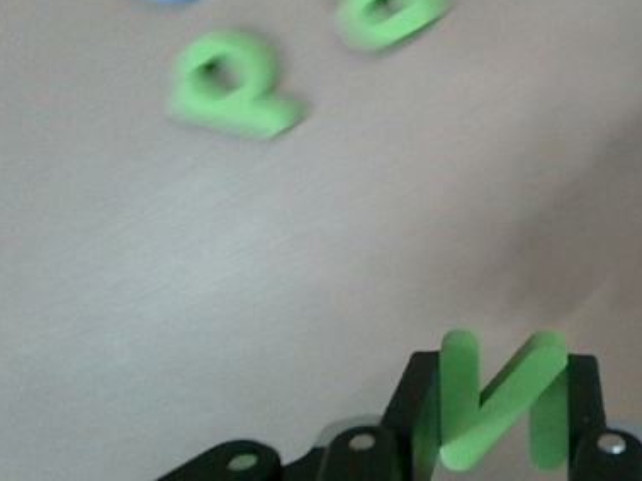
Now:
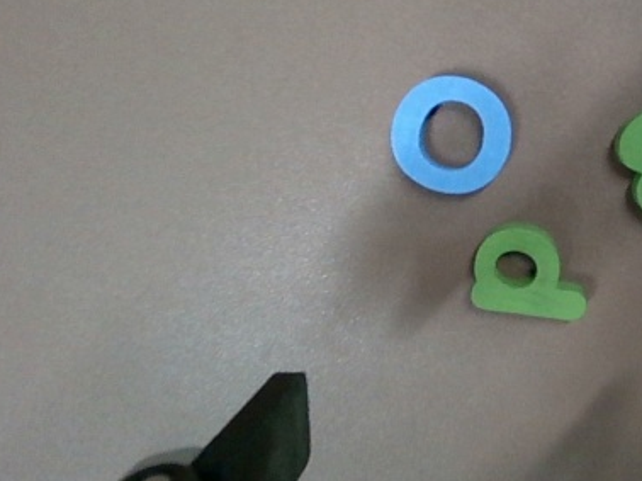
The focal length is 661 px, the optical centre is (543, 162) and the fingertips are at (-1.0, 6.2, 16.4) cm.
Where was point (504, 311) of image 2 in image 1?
[194, 124]
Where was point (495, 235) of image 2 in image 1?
[194, 44]
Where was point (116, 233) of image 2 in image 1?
out of view
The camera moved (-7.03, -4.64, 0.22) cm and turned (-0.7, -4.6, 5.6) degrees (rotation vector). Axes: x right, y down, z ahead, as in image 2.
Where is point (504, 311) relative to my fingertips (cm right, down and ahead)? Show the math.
In image 1: (194, 124)
Lens distortion: small
Corrected for the turn = (194, 124) rotated by (0.7, 4.6, -5.6) degrees = (257, 148)
Parallax in x = 257 − 504 = -247 px
Pixels from centre = 257 − 543 = -286 px
Depth = (focal length × move right − pixels from centre × move ahead) / parallax = (661 × (-7.03) − (-286) × 0.22) / (-247) = (-4646.83 − (-62.92)) / (-247) = -4583.91 / (-247) = 18.6 cm
Right of the camera = (x − centre x) × depth / focal length = (504 − 543) × 18.6 / 661 = -1.1 cm
Down from the camera = (y − centre y) × depth / focal length = (311 − 162) × 18.6 / 661 = 4.2 cm
Offset = (right, down, depth) − fingertips = (-1.1, 4.2, 18.6) − (-1.0, 6.2, 16.4) = (-0.1, -2.0, 2.2) cm
Between the fingers? no
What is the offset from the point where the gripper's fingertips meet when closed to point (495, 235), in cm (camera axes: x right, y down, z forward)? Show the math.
In image 1: (194, 44)
Lens distortion: small
Corrected for the turn = (194, 44) rotated by (0.7, 4.6, -5.6) degrees = (249, 71)
Parallax in x = 249 − 495 = -246 px
Pixels from centre = 249 − 543 = -294 px
Depth = (focal length × move right − pixels from centre × move ahead) / parallax = (661 × (-7.03) − (-294) × 0.22) / (-246) = (-4646.83 − (-64.68)) / (-246) = -4582.15 / (-246) = 18.6 cm
Right of the camera = (x − centre x) × depth / focal length = (495 − 543) × 18.6 / 661 = -1.4 cm
Down from the camera = (y − centre y) × depth / focal length = (235 − 162) × 18.6 / 661 = 2.1 cm
Offset = (right, down, depth) − fingertips = (-1.4, 2.1, 18.6) − (-1.0, 6.2, 16.4) = (-0.4, -4.1, 2.2) cm
Between the fingers? no
